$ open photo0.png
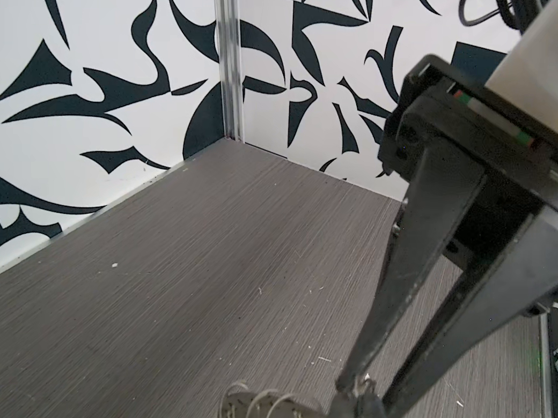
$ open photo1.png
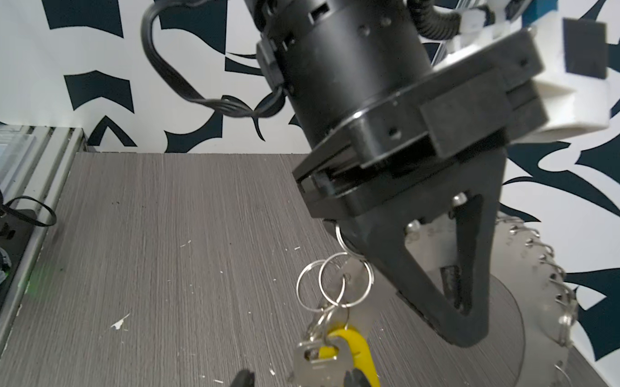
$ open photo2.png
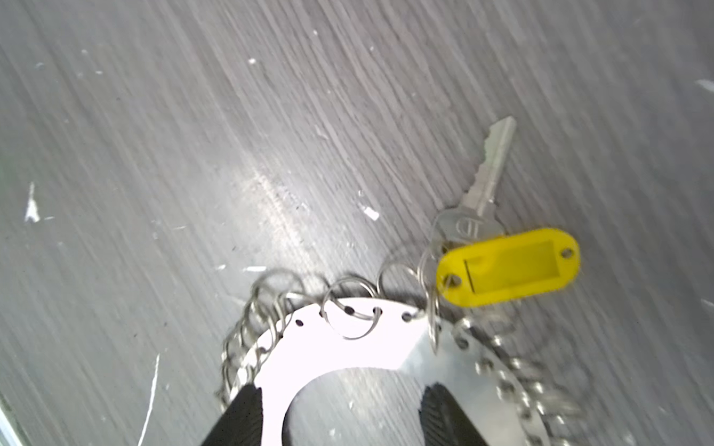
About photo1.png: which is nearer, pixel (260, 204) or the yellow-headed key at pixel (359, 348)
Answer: The yellow-headed key at pixel (359, 348).
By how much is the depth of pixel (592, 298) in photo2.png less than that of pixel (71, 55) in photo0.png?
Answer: 47 centimetres.
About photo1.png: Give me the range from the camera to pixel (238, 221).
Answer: 48 centimetres.
